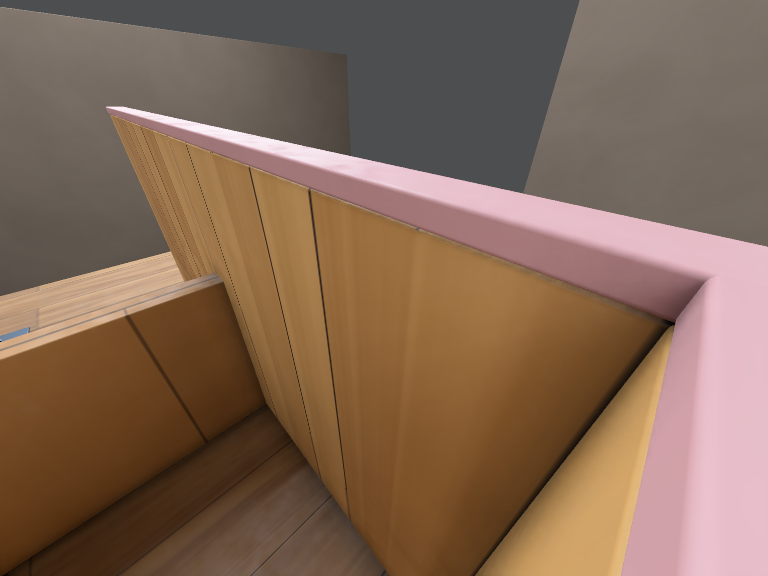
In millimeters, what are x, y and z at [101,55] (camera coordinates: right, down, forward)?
(-1690, -1391, 1685)

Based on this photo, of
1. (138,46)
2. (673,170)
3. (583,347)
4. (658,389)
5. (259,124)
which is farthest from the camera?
(259,124)

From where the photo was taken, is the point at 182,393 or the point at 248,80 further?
the point at 248,80

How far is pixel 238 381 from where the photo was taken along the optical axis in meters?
0.54

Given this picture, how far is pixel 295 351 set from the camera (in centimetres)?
30.6

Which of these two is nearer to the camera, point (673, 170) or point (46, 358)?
point (46, 358)

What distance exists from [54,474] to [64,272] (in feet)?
7.83

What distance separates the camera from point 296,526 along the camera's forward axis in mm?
445

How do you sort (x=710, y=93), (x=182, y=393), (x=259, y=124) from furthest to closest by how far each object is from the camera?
(x=259, y=124), (x=710, y=93), (x=182, y=393)

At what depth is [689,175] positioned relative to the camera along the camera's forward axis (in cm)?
125.2

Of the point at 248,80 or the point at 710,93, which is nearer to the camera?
the point at 710,93

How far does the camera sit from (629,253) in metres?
0.07

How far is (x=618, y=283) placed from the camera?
7.2 cm

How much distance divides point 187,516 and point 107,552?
102 mm

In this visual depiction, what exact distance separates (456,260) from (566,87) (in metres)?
1.90

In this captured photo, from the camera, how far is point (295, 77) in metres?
2.47

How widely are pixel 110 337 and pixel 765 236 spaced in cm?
211.5

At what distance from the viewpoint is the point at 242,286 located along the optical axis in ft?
1.20

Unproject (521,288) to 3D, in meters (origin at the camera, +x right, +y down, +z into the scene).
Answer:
(0.045, 0.000, 0.092)

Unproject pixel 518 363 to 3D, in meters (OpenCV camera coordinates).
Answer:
(0.050, 0.028, 0.104)

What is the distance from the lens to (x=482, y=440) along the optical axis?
0.14 metres

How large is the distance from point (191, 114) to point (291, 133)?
0.81m

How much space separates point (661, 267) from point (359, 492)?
0.39m
